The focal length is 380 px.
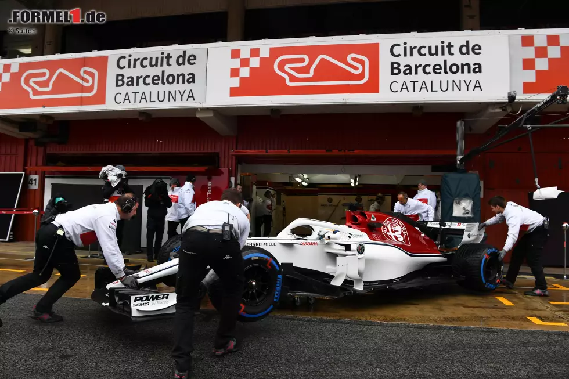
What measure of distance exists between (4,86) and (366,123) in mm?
8798

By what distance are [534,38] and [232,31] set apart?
7242 millimetres

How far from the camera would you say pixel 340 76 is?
299 inches

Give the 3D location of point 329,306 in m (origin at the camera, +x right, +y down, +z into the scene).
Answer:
(0.57, 1.48, 4.78)

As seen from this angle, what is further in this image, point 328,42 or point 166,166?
point 166,166

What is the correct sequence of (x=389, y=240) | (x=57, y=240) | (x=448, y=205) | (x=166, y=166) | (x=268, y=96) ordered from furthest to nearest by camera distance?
(x=166, y=166) → (x=268, y=96) → (x=448, y=205) → (x=389, y=240) → (x=57, y=240)

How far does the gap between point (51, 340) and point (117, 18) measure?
37.3 feet

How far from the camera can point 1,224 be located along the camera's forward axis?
10547mm

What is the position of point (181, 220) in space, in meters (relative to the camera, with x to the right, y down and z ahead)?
(-2.24, 0.68, 8.20)

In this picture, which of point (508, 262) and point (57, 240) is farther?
point (508, 262)

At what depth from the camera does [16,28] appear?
11906 millimetres

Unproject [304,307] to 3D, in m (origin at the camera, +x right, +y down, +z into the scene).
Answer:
(0.25, 1.46, 4.66)

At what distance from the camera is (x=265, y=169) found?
10.1 meters

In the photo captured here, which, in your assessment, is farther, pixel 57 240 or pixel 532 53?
pixel 532 53

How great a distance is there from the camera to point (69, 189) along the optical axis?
401 inches

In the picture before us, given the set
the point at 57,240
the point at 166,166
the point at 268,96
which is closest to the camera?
the point at 57,240

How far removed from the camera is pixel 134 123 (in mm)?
10172

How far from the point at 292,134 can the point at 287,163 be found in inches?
33.1

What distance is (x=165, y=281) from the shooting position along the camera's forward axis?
401 centimetres

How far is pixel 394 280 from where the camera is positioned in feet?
15.7

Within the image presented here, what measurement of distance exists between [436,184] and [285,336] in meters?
7.69

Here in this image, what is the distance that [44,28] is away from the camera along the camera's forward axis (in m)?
11.8

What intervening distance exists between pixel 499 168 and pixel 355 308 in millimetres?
6152
